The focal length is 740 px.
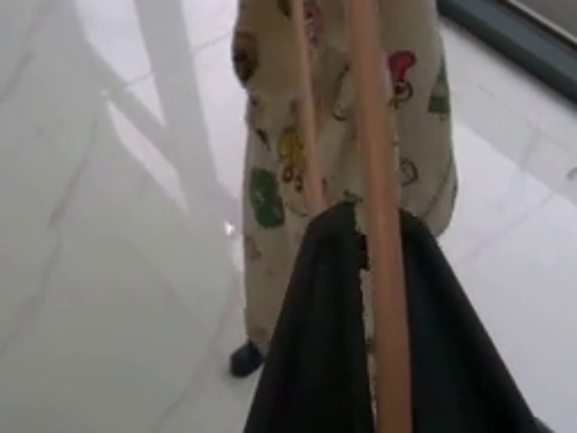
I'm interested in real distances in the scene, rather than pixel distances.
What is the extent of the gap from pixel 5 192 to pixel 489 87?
1053mm

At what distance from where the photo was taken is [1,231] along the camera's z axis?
1478mm

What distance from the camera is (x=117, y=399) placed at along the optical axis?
48.81 inches

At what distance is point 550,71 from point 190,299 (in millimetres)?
906

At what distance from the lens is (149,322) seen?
4.359ft

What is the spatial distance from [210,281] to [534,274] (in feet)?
1.944

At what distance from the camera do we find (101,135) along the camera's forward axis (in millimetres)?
1621

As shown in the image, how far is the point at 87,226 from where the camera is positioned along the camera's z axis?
4.825 feet

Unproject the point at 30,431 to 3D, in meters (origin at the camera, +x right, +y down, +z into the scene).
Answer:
(-0.425, 0.358, 1.211)

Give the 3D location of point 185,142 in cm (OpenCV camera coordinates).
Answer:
(-21.7, -15.6, 159.2)

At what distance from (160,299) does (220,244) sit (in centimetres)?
15.6

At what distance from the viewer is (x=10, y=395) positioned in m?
1.254

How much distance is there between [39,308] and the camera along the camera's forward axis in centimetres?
135.9

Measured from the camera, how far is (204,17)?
184.2cm

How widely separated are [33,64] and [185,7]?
0.397m

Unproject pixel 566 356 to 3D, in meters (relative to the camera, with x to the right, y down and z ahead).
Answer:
(0.471, 0.238, 1.229)

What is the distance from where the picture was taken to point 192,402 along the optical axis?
4.030 ft
